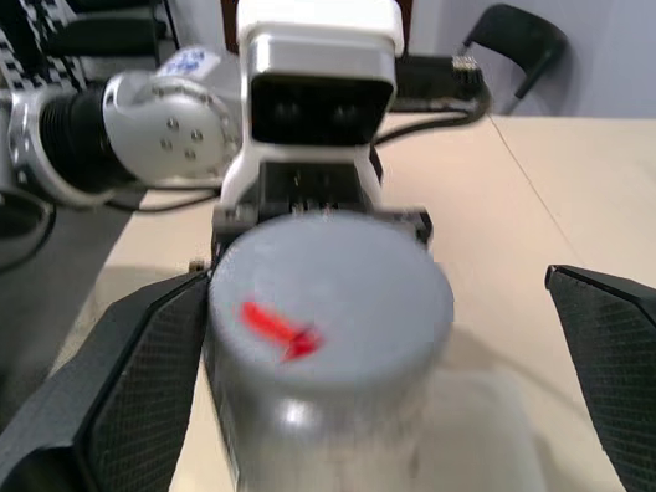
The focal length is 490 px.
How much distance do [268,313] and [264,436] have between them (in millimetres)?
24

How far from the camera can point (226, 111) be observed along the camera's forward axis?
238mm

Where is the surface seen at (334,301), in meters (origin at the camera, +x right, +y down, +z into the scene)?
(0.001, 0.010, 0.092)

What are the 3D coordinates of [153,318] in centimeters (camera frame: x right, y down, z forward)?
(-2.6, 1.1, 7.4)

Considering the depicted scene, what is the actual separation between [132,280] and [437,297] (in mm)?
343

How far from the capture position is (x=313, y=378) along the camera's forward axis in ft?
0.261

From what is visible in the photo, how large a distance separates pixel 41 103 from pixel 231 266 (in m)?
0.218

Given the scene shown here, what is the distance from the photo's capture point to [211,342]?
0.091 meters

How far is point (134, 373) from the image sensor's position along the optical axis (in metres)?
0.067

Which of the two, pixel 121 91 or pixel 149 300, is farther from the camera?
pixel 121 91

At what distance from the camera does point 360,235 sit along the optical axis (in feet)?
0.348

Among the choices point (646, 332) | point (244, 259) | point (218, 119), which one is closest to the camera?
point (646, 332)

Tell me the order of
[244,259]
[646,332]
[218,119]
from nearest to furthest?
[646,332], [244,259], [218,119]

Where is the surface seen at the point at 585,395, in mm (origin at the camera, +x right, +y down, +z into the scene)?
(48, 28, 89)

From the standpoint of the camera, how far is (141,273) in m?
0.395

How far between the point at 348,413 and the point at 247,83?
3.67 inches

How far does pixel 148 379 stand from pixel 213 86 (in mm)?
194

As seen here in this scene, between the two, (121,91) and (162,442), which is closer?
(162,442)

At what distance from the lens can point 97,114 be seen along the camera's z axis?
24.6cm

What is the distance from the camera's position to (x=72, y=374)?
0.212 ft

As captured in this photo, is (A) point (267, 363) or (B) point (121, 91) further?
(B) point (121, 91)

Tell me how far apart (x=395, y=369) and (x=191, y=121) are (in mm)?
190

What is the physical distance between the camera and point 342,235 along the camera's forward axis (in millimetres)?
105
